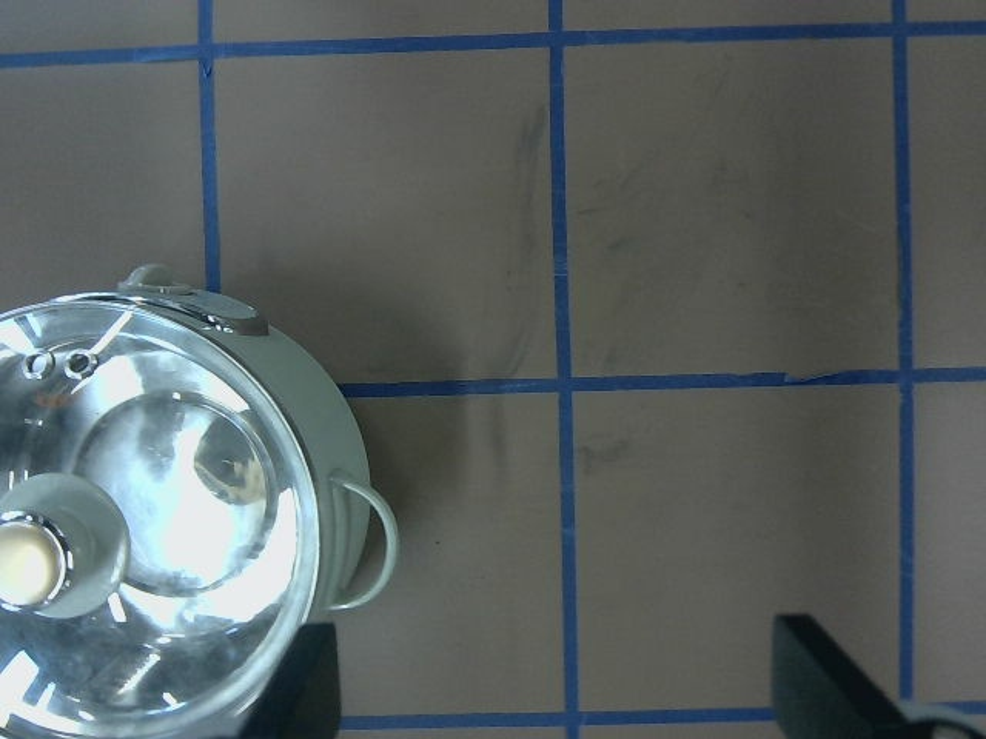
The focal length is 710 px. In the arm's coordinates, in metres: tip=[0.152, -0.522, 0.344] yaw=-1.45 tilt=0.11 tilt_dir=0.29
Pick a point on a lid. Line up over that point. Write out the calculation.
Lid: pixel (159, 555)
Where the gripper would land: (524, 458)
Gap right in the picture ≈ -0.230 m
Gap up in the picture ≈ -0.052 m
Picture right, in the arm's axes = (cos(yaw), sin(yaw)) = (cos(-1.45), sin(-1.45)) = (0.121, -0.993)
Picture up, in the arm's axes = (-sin(yaw), cos(yaw)) = (0.993, 0.121)
Move = gap right × picture right + gap up × picture up = -0.230 × (0.121, -0.993) + (-0.052) × (0.993, 0.121) = (-0.079, 0.222) m
Goal = tip + move = (0.152, -0.522) + (-0.079, 0.222) = (0.073, -0.300) m
Length of the move = √((-0.079)² + 0.222²) = 0.236 m
Lined up before the move (within 0.02 m)? 0.236 ≥ 0.02, so no
